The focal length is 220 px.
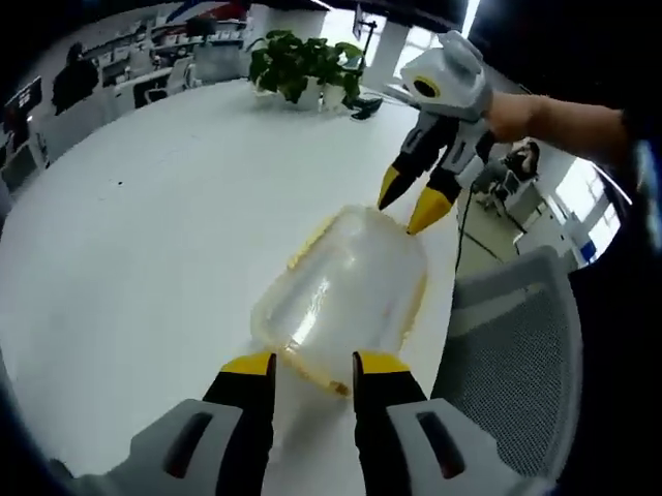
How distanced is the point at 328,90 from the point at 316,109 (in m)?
0.09

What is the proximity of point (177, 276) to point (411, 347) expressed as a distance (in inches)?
10.87

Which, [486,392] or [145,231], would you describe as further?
[145,231]

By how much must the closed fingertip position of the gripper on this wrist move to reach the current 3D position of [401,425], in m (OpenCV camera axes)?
(0.027, 0.004, -0.075)

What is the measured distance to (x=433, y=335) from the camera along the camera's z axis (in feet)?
0.77

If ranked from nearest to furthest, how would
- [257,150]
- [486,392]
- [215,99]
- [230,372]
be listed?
1. [230,372]
2. [486,392]
3. [257,150]
4. [215,99]

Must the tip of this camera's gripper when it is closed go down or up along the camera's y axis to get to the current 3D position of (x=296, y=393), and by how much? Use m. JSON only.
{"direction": "down", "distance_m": 0.079}

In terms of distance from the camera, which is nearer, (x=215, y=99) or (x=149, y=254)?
(x=149, y=254)

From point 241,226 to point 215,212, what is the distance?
4.8cm

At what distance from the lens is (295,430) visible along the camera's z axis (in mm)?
143

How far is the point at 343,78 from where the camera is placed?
0.52 metres

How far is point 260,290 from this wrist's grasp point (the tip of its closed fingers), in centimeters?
11.8

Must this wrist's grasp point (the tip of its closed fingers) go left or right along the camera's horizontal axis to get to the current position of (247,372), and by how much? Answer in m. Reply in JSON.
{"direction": "left", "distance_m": 0.032}

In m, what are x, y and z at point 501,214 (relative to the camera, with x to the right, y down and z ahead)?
(2.605, -0.529, 2.442)

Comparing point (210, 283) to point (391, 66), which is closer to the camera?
point (210, 283)

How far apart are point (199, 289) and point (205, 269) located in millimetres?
27

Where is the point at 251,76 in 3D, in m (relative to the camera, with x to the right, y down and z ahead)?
(-0.217, -0.512, 0.471)

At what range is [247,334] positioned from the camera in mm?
191

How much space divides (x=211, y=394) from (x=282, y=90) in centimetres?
72.9

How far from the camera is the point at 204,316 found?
189mm

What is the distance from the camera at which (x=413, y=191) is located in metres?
0.43

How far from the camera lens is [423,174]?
50.2cm

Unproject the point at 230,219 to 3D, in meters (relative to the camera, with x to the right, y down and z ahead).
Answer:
(-0.126, -0.041, 0.271)

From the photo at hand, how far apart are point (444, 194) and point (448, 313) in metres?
0.17

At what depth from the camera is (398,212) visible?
1.201ft

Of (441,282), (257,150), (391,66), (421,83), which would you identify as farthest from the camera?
(391,66)

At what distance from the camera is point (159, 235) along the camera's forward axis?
22.9cm
